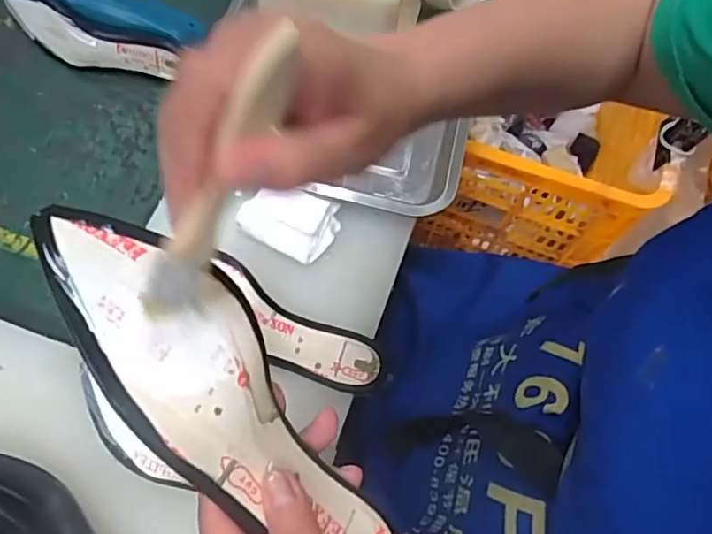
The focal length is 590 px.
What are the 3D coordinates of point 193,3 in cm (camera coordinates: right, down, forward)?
(-23.6, -38.1, 82.5)

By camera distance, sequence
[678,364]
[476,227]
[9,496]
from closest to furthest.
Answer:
[678,364]
[9,496]
[476,227]

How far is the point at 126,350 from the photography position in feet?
0.801

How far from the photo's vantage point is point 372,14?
510 mm

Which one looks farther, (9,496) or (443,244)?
(443,244)

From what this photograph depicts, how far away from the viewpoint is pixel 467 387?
1.482 feet

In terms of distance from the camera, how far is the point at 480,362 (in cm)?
44.5

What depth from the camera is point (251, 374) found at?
0.267 m

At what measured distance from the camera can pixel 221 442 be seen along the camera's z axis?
0.826 feet

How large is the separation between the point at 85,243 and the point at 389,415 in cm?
35.8

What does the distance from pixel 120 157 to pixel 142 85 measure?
11.3 centimetres

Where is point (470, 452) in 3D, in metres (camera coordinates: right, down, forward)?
(0.072, 0.118, 0.386)

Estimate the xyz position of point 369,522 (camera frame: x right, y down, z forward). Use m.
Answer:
(0.006, 0.127, 0.300)

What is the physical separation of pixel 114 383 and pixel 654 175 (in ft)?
2.445

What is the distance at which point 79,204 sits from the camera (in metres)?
0.638

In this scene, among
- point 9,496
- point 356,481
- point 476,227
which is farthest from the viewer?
point 476,227

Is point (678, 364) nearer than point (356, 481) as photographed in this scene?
Yes

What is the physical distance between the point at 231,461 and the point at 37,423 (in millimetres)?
314

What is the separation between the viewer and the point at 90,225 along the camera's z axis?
0.277m

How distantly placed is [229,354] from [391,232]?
0.327 meters

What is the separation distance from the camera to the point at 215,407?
25.1cm

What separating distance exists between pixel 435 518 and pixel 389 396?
0.520 feet

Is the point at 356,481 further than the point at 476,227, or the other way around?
the point at 476,227
